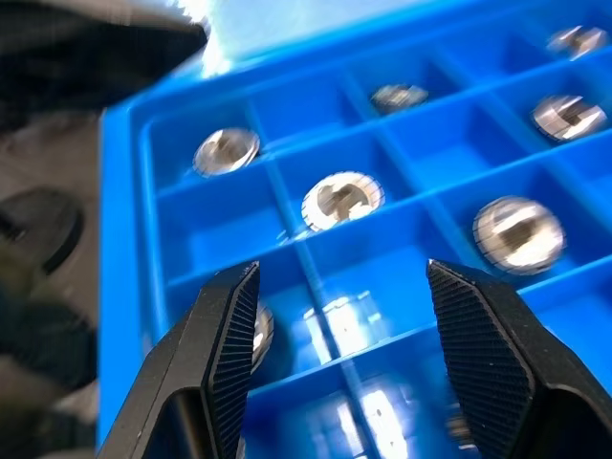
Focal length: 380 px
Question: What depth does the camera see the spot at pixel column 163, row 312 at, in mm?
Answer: 136

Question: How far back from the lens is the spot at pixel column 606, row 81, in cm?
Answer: 18.1

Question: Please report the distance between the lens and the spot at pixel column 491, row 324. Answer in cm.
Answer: 7.2

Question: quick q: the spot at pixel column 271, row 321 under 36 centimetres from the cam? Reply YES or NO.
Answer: YES.

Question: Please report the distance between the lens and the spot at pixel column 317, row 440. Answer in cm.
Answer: 13.1

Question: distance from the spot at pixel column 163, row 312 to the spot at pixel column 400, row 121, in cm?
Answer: 13.4

